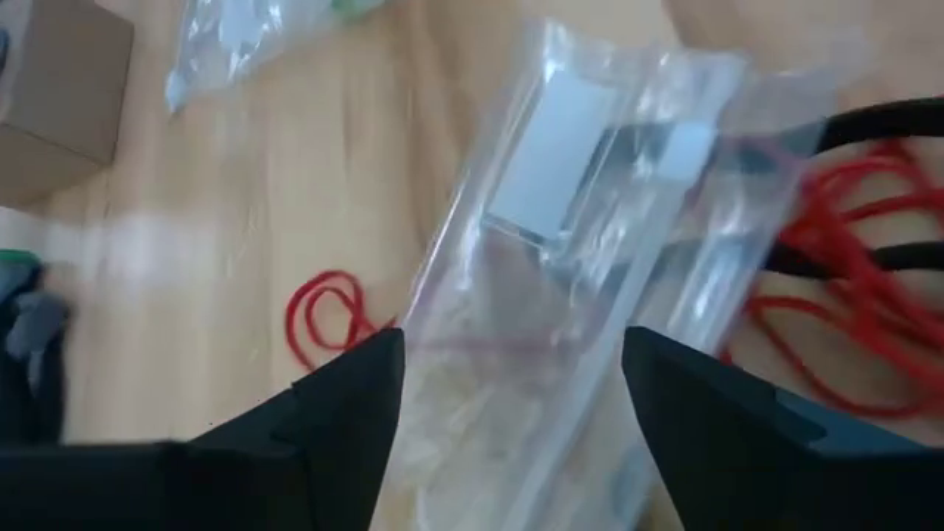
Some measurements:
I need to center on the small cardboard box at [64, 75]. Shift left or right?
left
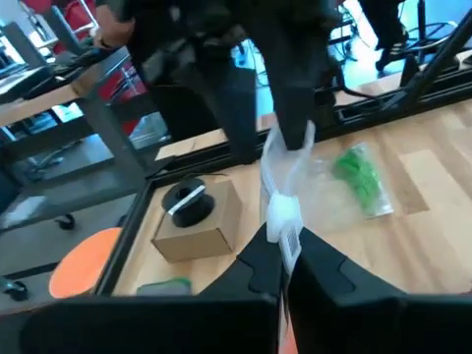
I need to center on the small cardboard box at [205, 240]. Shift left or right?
left
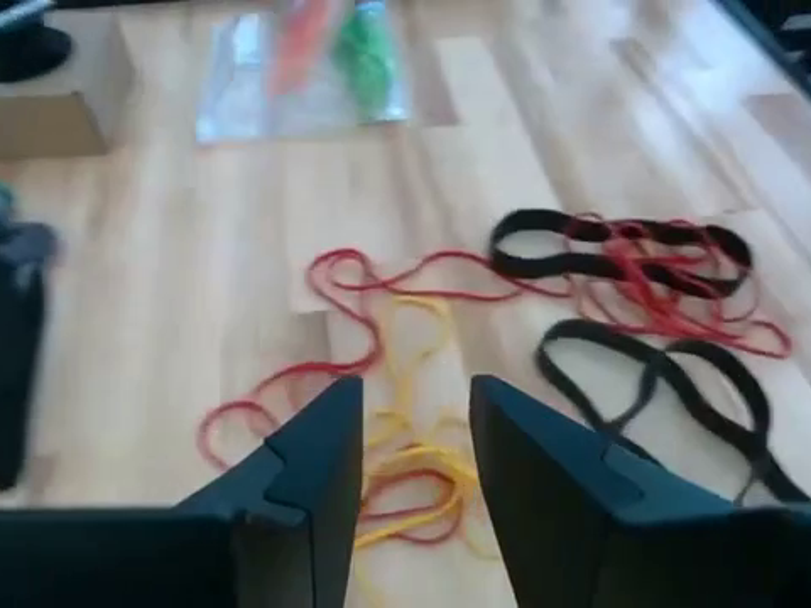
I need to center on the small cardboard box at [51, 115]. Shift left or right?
left
